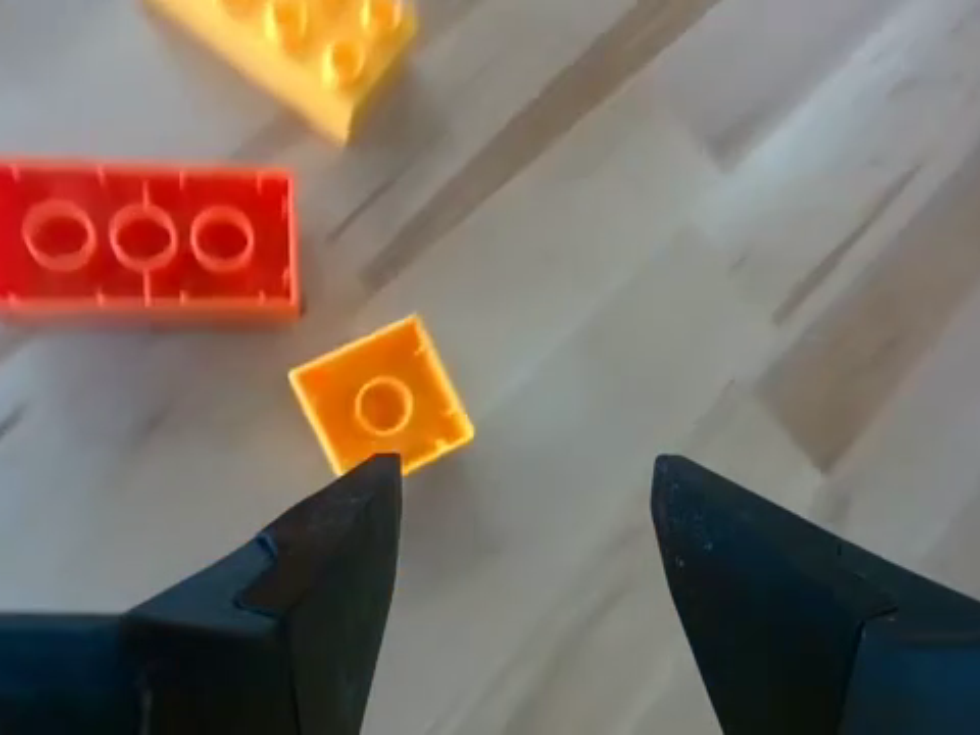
Would you mind estimating how wide the small orange block @ 382,401 is? Round it.
~3 cm
I'd like the distance from the camera to the red block @ 133,237. Round it.
~14 cm
what depth is the yellow block @ 301,43 at
Round it.
~16 cm
